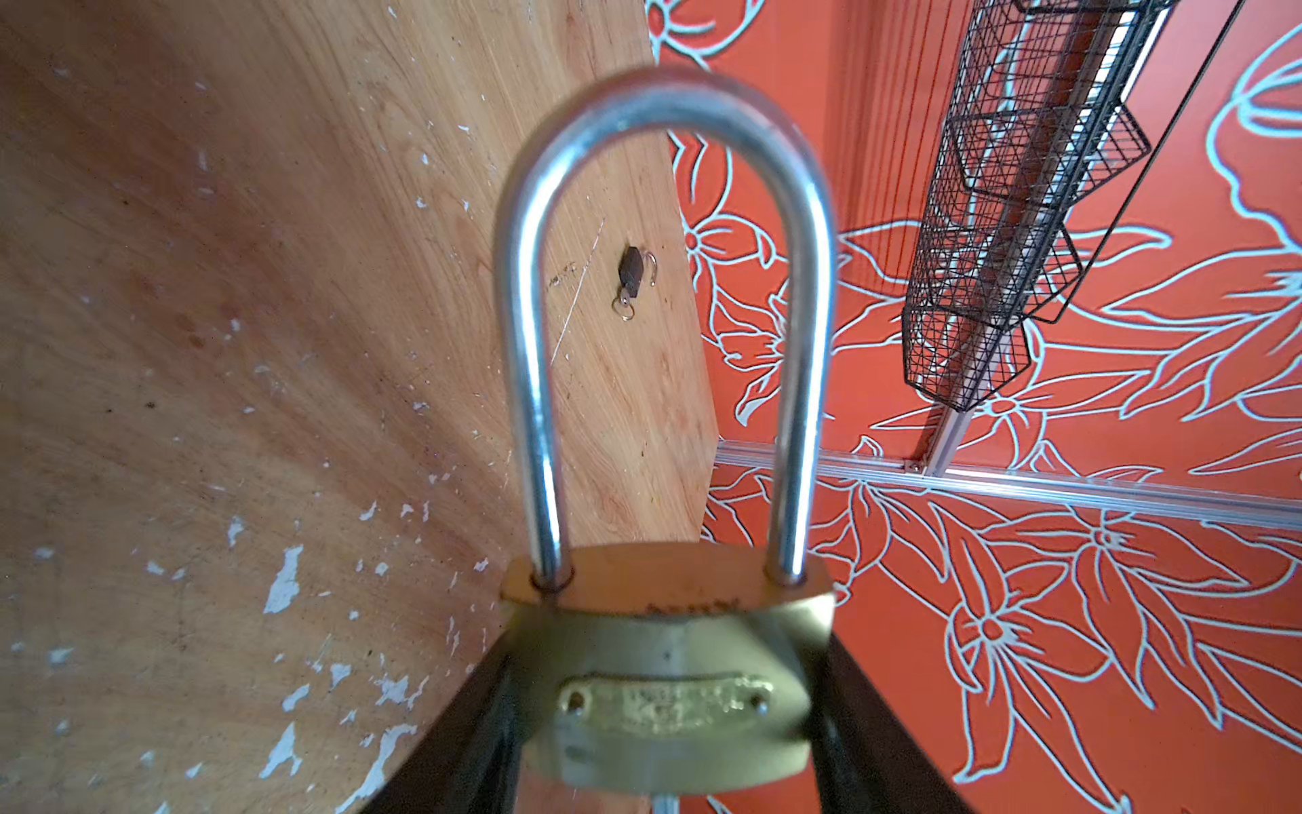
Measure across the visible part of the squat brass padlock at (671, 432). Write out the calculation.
Real size ≈ 4.6 cm
Endpoints: (515, 432), (818, 432)
Apparent size = 818 - 515 = 303 px
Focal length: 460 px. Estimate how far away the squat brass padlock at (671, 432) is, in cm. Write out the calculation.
Distance = focal length × real size / apparent size = 460 × 4.6 / 303 = 7.0 cm
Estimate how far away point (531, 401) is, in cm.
6.9
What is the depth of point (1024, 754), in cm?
59.9
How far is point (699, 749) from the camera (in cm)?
8.1
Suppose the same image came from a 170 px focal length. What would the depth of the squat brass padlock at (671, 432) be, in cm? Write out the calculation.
Distance = focal length × real size / apparent size = 170 × 4.6 / 303 = 2.6 cm
